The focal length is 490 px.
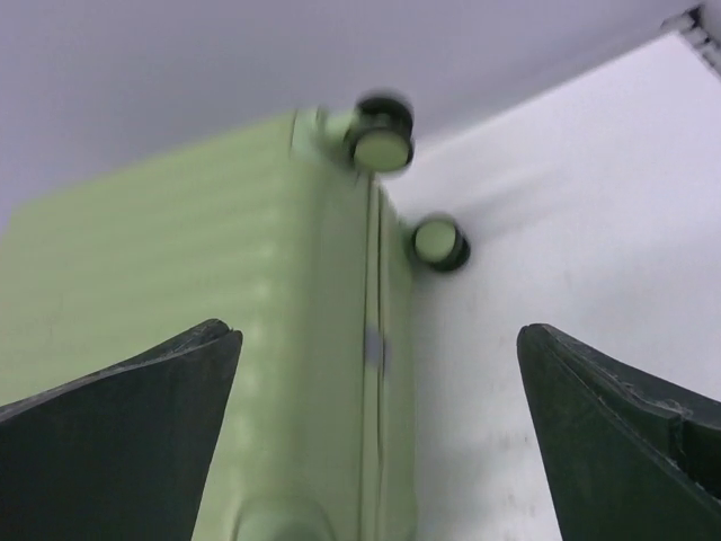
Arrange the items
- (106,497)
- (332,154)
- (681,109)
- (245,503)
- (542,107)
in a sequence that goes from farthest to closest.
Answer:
(542,107), (681,109), (332,154), (245,503), (106,497)

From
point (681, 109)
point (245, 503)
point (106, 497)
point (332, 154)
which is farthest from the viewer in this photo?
point (681, 109)

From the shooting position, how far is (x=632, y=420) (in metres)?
0.083

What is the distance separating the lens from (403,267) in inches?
20.86

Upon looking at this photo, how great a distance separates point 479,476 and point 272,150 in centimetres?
33.7

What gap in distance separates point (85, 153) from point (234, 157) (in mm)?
329

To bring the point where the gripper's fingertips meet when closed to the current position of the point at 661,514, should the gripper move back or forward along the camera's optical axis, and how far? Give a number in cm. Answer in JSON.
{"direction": "back", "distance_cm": 7.5}

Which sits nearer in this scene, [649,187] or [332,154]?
[332,154]

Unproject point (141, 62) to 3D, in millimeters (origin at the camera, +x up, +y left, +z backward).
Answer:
(221, 232, -527)

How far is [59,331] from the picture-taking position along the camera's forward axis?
392mm

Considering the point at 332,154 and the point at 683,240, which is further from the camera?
the point at 683,240

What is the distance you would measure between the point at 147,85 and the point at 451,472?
0.518 m

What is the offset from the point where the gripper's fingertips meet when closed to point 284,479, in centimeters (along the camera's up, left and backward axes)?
(-9.8, 4.7, -12.3)

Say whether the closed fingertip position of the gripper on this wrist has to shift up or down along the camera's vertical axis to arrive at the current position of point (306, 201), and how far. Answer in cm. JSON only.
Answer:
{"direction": "up", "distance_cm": 6.8}

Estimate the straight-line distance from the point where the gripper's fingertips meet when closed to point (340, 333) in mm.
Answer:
209

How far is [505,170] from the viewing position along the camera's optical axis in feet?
1.879

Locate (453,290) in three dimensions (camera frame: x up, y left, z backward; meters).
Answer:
(-0.022, -0.103, -0.535)

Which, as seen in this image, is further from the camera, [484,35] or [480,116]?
[480,116]

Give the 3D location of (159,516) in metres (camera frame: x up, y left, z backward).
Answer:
(-0.052, 0.042, -0.104)

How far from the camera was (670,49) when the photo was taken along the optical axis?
1.795 feet

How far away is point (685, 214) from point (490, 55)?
0.290m

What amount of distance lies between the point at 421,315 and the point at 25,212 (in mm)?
422

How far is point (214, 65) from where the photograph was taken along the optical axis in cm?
54.3

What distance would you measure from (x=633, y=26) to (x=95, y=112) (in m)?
0.648

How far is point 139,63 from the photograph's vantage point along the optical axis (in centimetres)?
52.9

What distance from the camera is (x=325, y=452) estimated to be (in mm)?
301

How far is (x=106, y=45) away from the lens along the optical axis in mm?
507
